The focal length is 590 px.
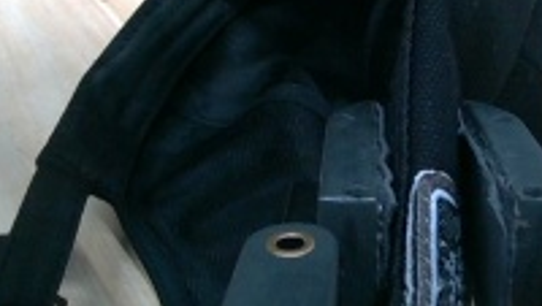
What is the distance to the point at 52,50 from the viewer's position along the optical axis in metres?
0.29

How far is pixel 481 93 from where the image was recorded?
0.13 m

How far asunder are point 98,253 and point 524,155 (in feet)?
0.54

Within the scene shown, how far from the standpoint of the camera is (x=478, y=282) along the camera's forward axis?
81mm

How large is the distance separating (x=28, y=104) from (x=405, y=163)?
0.712 feet

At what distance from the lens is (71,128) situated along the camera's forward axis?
19.3 centimetres

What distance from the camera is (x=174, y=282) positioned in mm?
197

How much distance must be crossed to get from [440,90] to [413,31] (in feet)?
0.05

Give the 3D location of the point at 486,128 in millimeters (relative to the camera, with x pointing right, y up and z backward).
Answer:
(35, 4, -91)

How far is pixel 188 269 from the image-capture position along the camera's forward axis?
0.20 metres

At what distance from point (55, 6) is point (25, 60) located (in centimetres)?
4.0

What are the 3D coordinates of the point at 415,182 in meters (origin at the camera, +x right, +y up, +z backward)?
(0.021, -0.004, -0.085)

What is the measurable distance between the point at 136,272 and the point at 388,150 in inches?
5.40

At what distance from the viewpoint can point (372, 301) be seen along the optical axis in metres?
0.08

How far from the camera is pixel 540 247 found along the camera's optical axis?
7.1 centimetres

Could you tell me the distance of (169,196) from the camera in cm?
20.7

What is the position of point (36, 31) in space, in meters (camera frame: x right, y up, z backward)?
(-0.110, 0.059, -0.299)
